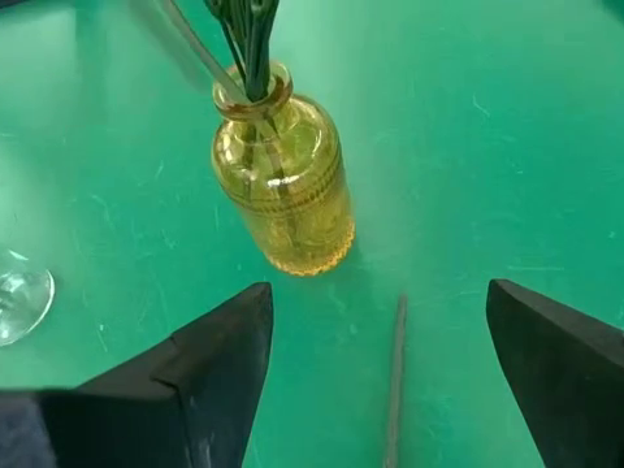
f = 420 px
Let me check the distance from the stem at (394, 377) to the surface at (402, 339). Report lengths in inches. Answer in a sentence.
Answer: The vector from the stem at (394, 377) to the surface at (402, 339) has a length of 0.8 inches.
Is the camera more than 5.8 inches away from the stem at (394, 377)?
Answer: Yes.
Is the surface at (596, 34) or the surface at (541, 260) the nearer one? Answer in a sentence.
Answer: Weighing the surface at (596, 34) against the surface at (541, 260) for camera distance, the nearer is the surface at (541, 260).
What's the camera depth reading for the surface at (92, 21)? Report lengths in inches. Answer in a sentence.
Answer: Looking through the camera, the surface at (92, 21) is about 17.9 inches away.
